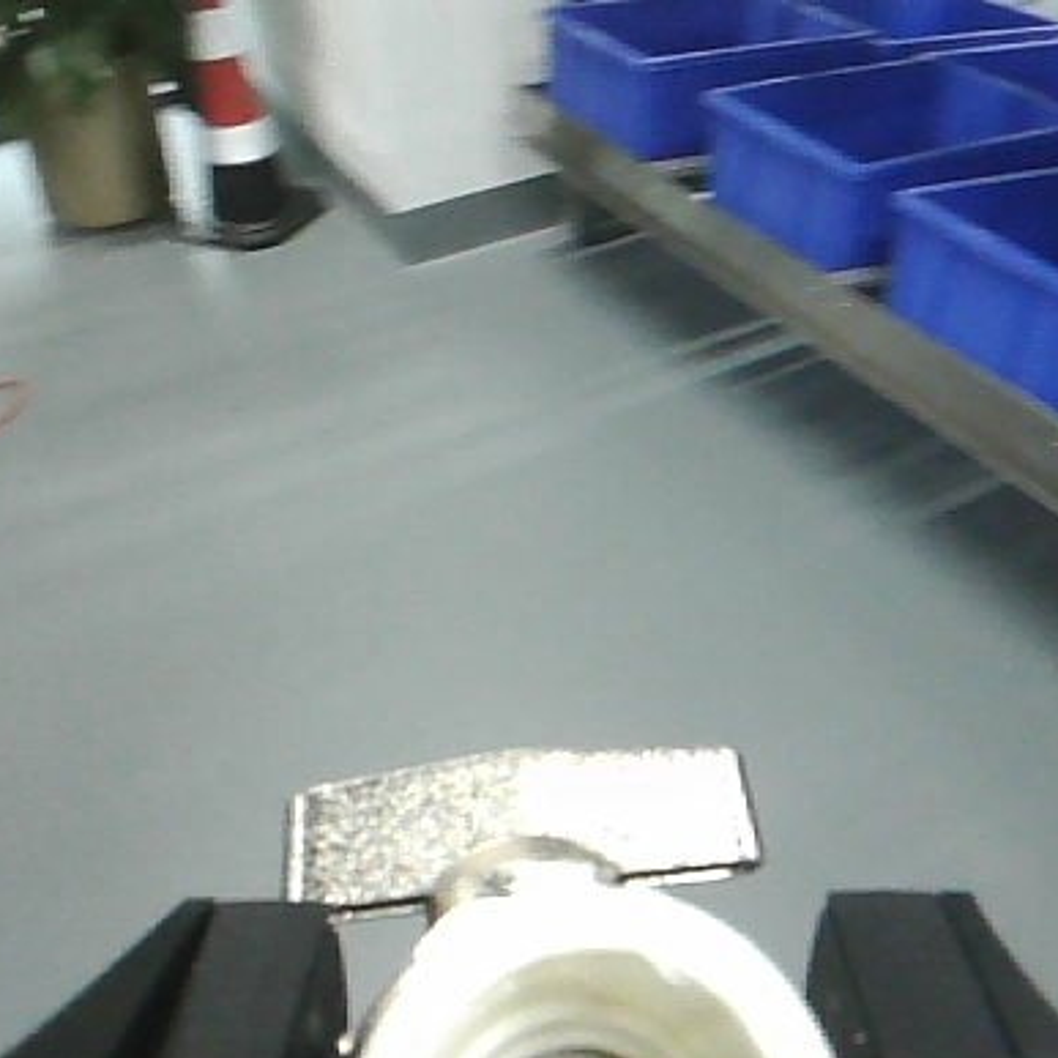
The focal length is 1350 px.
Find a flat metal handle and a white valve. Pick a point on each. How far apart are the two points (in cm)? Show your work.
Flat metal handle: at (523, 816), depth ≈ 18.4 cm
White valve: at (580, 1021), depth ≈ 11.4 cm
Difference in the image plane ≈ 0.8 cm
Depth difference = 18.4 - 11.4 = 7.0 cm
Distance = √(difference in the image plane² + depth difference²) = √(0.8² + 7.0²) = 7.0 cm
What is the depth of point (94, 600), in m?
1.907
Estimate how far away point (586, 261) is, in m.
2.711
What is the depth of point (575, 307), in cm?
256.2
